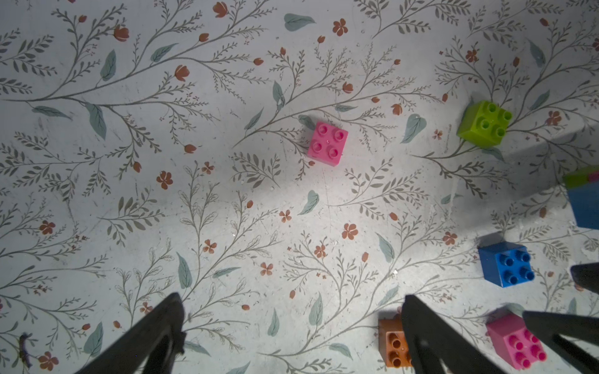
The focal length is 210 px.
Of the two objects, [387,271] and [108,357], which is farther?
[387,271]

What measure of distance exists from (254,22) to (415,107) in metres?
0.190

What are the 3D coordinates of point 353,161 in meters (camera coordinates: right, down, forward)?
(0.057, -0.025, 0.219)

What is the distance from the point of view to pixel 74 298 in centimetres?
21.4

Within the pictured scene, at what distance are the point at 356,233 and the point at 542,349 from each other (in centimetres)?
19.8

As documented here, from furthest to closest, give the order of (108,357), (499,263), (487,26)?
(487,26) → (499,263) → (108,357)

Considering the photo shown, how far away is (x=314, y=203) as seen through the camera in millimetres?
218

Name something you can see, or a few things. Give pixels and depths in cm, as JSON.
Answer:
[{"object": "lime green brick", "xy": [484, 122], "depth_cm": 20.0}]

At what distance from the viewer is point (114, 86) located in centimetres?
21.8

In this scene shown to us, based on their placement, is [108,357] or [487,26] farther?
[487,26]

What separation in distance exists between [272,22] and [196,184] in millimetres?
178

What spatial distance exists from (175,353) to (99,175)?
0.218 m

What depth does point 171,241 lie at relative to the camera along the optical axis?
0.216 m

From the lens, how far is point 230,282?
0.708ft

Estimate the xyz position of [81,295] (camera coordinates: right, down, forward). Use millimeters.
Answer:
(-223, 104, 214)

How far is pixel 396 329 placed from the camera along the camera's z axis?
200 millimetres

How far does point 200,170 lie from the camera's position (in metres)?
0.218

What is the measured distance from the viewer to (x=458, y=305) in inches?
8.57
